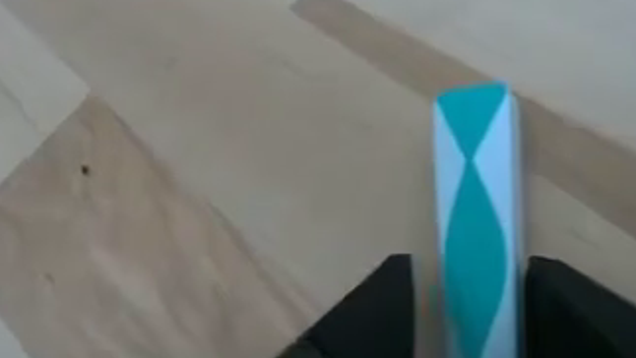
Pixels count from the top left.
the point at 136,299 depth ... 4.0 in
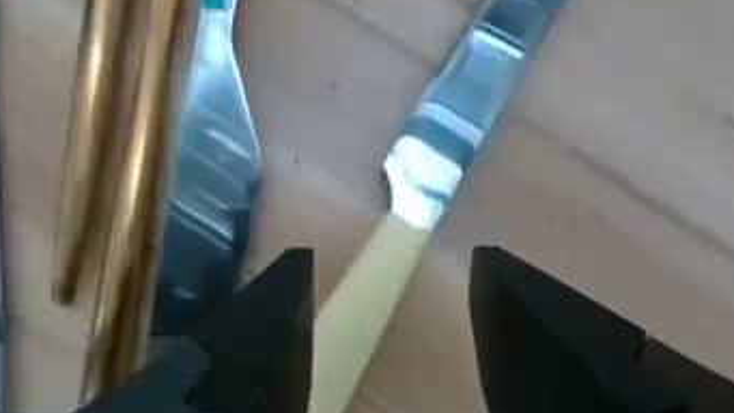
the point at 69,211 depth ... 5.7 in
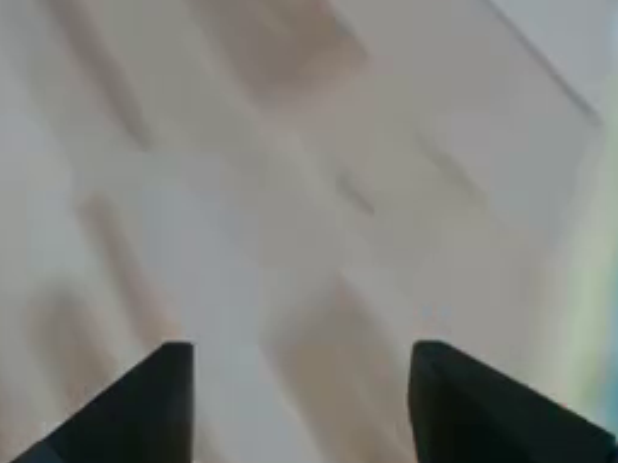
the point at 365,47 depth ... 11.8 in
